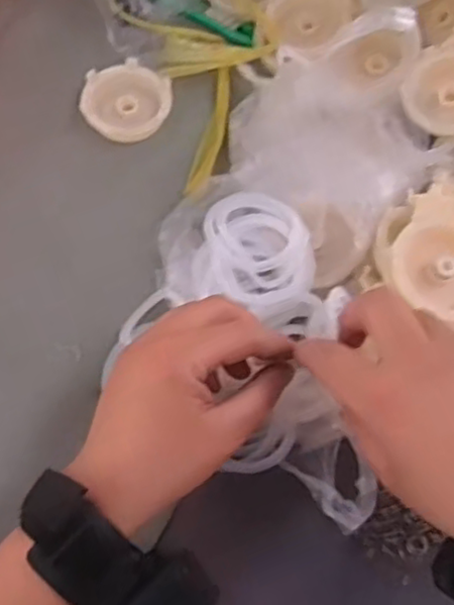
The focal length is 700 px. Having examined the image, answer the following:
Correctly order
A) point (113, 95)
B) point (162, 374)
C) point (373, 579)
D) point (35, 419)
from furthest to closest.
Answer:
point (113, 95) → point (35, 419) → point (373, 579) → point (162, 374)

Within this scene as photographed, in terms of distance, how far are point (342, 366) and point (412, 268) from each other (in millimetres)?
95

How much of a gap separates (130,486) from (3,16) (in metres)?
0.374

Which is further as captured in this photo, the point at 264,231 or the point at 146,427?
the point at 264,231

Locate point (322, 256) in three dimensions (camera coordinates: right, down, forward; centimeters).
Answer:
(5.6, -2.7, 41.2)

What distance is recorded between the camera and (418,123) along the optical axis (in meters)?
0.434

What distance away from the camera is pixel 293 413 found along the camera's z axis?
1.207 ft

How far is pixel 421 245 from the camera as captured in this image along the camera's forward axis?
14.34 inches

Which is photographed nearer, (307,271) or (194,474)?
(194,474)

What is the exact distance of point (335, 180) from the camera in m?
0.404

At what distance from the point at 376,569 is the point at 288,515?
54 millimetres

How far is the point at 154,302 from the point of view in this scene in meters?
0.416

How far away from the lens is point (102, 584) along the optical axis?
30.9cm

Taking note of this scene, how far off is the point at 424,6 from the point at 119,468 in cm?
38.0

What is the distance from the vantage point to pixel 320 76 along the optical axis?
0.402m

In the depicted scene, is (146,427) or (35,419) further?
(35,419)

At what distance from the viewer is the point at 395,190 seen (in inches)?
15.91

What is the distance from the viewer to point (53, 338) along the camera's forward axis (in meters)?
0.416

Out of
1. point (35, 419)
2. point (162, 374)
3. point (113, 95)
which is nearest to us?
point (162, 374)

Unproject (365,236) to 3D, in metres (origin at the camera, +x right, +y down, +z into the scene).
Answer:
(0.080, -0.037, 0.403)

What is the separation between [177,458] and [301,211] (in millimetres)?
176

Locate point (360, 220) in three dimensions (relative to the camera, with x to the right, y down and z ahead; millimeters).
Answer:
(77, -47, 404)

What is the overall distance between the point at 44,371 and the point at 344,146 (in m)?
0.217
